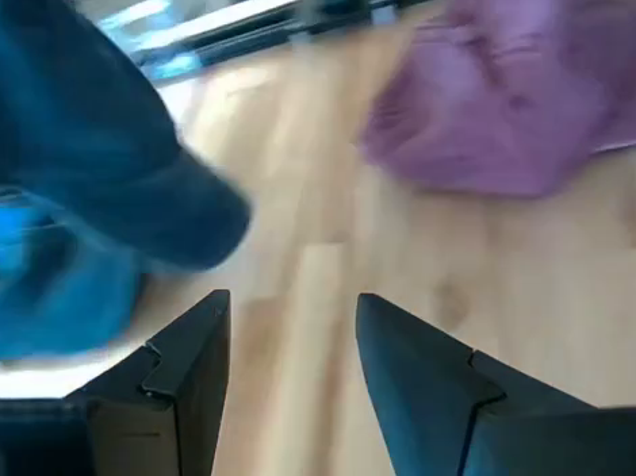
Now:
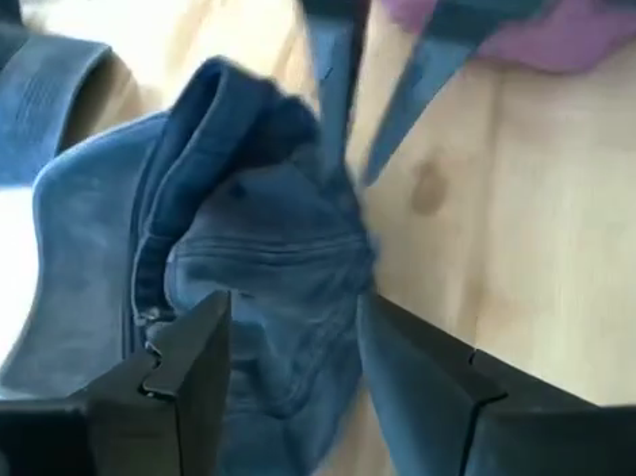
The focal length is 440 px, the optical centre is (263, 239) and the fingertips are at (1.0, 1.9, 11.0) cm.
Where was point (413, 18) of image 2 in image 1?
[402, 170]
